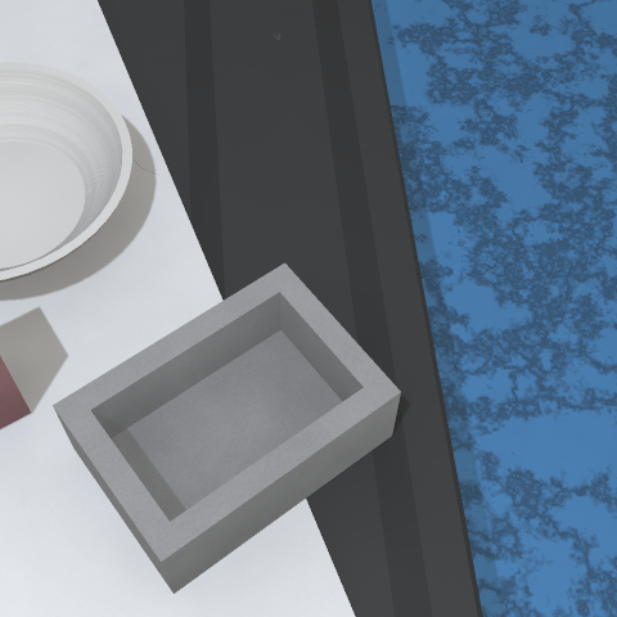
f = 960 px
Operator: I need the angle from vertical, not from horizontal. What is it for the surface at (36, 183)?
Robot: 90°
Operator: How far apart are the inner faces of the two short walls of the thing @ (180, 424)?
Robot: 6.9 centimetres
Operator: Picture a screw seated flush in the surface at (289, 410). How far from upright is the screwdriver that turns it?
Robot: 0°
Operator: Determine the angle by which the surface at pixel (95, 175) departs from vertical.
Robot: 43°
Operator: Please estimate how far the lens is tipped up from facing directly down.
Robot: 32°
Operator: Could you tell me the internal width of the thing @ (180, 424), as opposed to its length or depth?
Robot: 4.3 centimetres
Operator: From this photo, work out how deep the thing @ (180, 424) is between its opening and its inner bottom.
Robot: 2.4 centimetres
